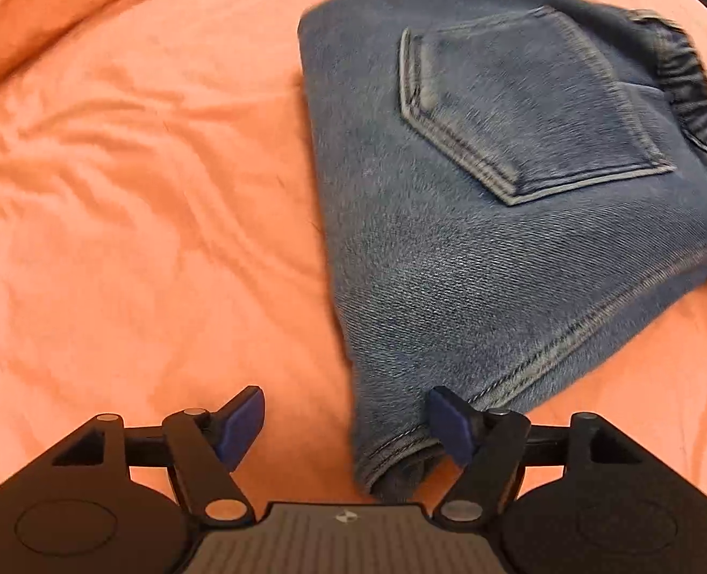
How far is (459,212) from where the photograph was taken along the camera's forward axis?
15.1cm

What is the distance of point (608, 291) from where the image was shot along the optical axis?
134mm

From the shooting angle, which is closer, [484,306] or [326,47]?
[484,306]

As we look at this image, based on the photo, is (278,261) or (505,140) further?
(278,261)

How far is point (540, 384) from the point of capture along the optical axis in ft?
0.429

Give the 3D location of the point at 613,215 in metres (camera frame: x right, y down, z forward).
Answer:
(0.112, -0.031, 0.140)

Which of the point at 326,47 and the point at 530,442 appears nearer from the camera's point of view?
the point at 530,442

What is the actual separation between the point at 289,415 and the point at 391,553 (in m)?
0.129

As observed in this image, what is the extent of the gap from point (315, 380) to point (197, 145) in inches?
7.14

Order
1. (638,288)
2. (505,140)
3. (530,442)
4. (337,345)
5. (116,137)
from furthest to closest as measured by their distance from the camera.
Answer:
(116,137)
(337,345)
(505,140)
(638,288)
(530,442)

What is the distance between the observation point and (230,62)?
0.286m

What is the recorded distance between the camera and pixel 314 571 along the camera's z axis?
45 millimetres

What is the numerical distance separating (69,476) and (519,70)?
0.241m

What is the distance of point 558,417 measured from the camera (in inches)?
6.00

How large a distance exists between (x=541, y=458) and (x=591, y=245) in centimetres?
9.6

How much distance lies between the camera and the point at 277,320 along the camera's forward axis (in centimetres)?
19.3

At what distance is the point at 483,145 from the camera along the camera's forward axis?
0.526 ft

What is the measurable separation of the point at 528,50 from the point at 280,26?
23.4 cm

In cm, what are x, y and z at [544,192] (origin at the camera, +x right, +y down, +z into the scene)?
(8.2, -4.1, 15.1)

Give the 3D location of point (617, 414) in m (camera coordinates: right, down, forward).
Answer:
(0.125, 0.059, 0.148)

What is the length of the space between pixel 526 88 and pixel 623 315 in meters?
0.121

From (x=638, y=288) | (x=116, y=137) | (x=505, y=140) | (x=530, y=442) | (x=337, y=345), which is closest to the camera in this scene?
(x=530, y=442)

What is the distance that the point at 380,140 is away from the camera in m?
0.167
